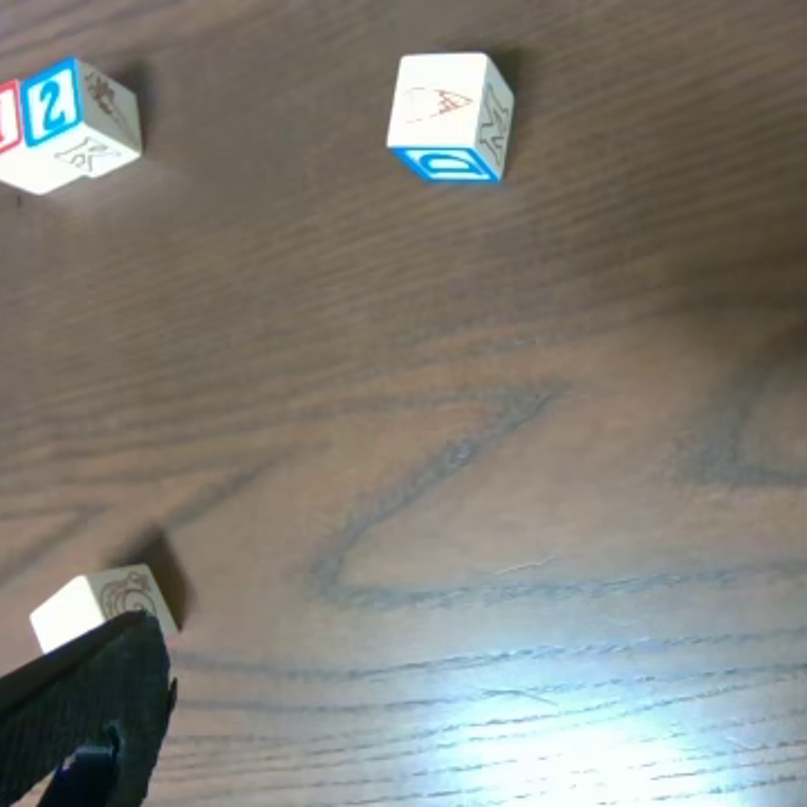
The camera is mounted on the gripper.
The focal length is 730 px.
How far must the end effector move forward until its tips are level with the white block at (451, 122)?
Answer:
~6.6 in.
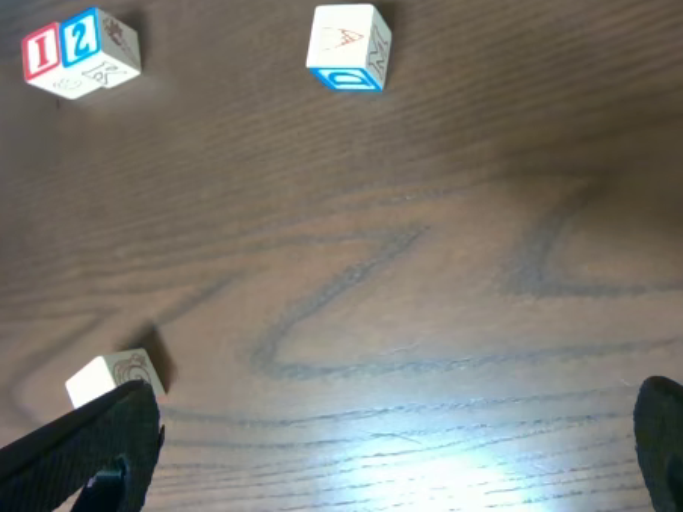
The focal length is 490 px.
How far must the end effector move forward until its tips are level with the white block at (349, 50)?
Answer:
~6.6 in.
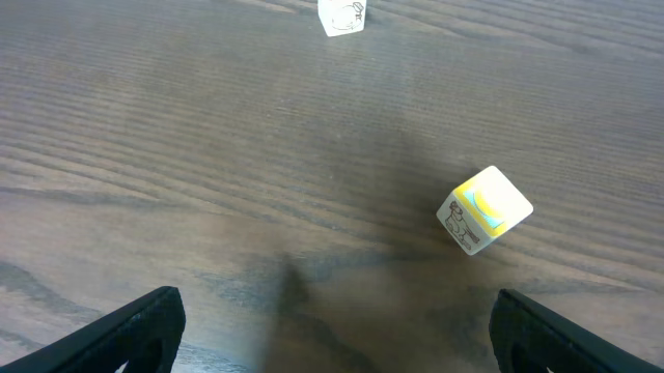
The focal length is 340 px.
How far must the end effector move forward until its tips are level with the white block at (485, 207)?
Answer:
~2.8 in.
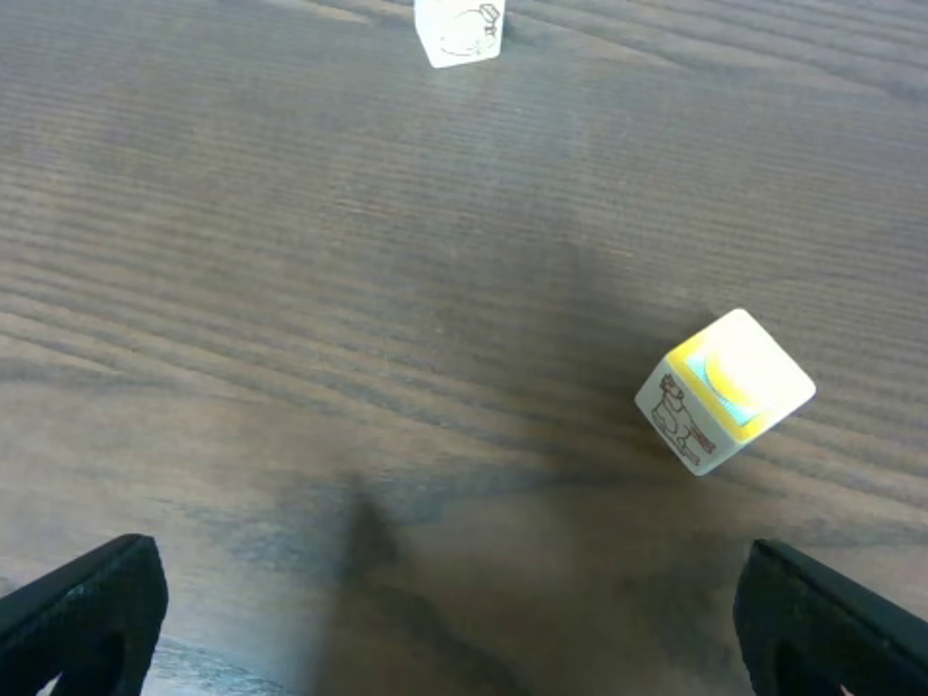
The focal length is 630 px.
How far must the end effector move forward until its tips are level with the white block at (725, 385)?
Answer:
~2.8 in.
